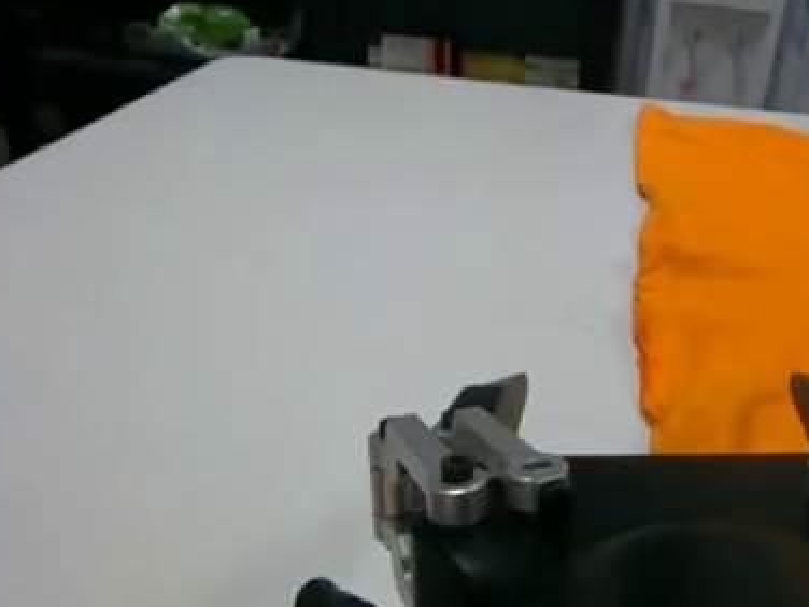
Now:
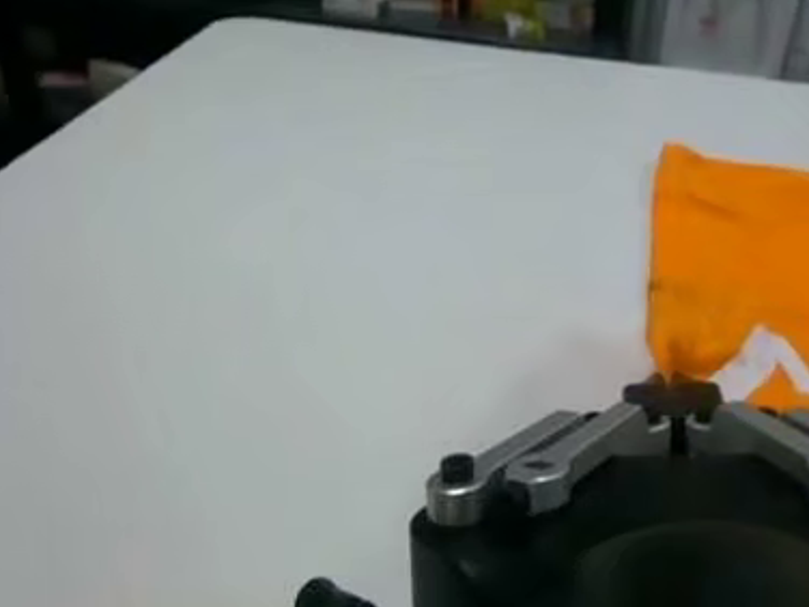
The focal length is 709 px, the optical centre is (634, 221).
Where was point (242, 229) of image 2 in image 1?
[239, 211]
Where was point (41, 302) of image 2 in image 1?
[59, 260]
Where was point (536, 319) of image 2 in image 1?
[503, 279]
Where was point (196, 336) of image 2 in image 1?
[196, 286]
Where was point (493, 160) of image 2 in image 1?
[471, 165]
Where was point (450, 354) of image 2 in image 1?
[424, 302]
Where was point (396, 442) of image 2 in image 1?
[372, 362]
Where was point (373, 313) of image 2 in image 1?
[355, 272]
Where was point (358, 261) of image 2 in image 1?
[343, 235]
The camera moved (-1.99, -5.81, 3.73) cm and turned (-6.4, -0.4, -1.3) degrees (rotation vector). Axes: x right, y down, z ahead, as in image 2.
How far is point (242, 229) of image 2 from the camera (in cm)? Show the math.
Match in image 1: (239, 211)
Lens distortion: small
With the camera's turn undone = (239, 211) rotated by (6.4, 0.4, 1.3) degrees = (243, 123)
Parallax in y = 123 - 229 = -106 px
Pixels from centre = 123 - 221 = -98 px
Depth = (focal length * move down - pixels from centre * move ahead) / parallax = (709 * (-5.81) - (-98) * 3.73) / (-106) = (-4119.29 - (-365.54)) / (-106) = -3753.75 / (-106) = 35.4 cm
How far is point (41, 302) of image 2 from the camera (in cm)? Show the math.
Match in image 1: (59, 260)
Lens distortion: too large to triangulate
Depth: about 29.0 cm
